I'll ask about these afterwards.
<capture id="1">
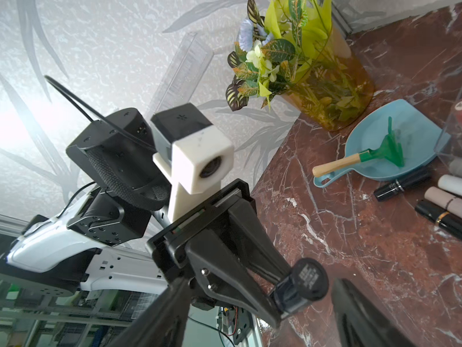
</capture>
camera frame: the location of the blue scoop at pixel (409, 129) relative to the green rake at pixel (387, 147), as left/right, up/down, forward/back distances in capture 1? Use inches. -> 1.2 inches right, 1.1 inches up, 0.3 inches back.
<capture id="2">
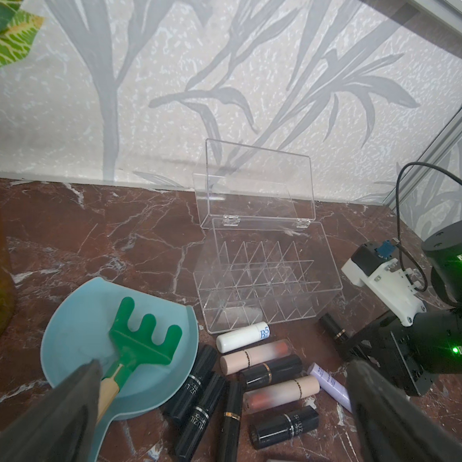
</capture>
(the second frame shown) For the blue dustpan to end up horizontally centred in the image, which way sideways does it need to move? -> Right.
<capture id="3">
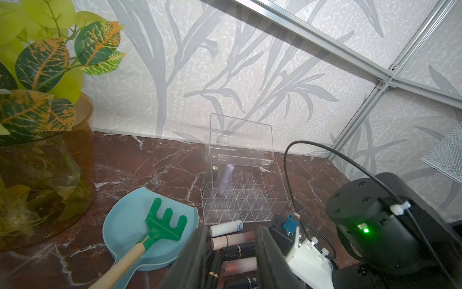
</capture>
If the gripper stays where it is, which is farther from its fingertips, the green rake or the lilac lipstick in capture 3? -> The lilac lipstick.
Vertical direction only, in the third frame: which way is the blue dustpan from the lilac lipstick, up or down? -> Down.
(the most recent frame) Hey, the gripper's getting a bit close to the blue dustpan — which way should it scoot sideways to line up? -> Left.
